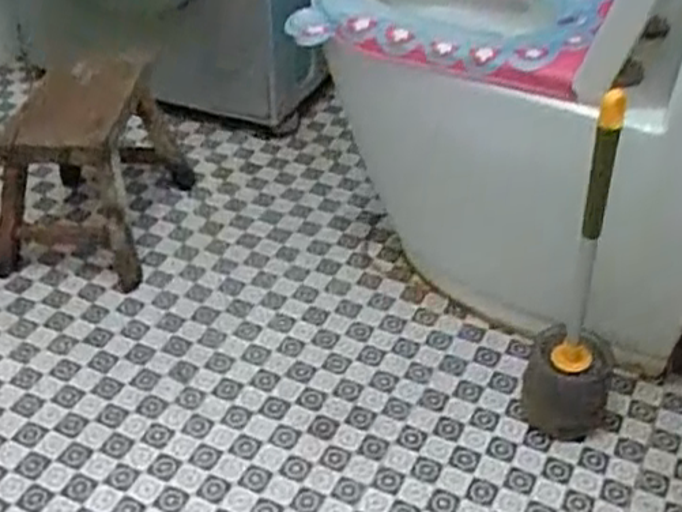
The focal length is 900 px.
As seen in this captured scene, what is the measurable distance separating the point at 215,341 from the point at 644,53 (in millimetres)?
722

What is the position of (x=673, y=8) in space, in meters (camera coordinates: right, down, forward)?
(0.383, -0.285, 1.032)

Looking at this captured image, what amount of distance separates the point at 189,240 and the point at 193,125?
312 millimetres

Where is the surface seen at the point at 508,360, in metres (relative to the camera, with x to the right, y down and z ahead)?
(0.247, 0.154, 1.324)

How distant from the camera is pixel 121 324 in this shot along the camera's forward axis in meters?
1.374

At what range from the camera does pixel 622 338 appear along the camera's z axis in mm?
1252

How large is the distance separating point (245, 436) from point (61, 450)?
239 mm

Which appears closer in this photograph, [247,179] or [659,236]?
[659,236]

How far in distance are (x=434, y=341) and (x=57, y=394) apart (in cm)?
55.3

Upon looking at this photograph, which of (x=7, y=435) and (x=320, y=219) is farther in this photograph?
(x=320, y=219)

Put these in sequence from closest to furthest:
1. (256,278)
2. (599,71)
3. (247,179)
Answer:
(599,71) < (256,278) < (247,179)

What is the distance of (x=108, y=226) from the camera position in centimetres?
149.6

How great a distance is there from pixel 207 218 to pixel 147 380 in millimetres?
400

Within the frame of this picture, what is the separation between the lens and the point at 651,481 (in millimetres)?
1173

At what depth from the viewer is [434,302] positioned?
1.443 metres

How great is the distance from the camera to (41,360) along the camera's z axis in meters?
1.305

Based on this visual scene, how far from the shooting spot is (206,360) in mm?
1321

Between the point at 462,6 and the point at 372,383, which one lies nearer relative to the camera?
the point at 372,383

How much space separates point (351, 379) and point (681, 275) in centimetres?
47.3

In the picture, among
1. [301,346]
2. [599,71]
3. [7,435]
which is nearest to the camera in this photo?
[599,71]

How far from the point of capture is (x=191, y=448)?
3.941 feet

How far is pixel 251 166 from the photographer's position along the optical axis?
5.802 ft

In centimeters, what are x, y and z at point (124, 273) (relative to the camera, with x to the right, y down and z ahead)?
(-35.3, 2.8, 147.1)
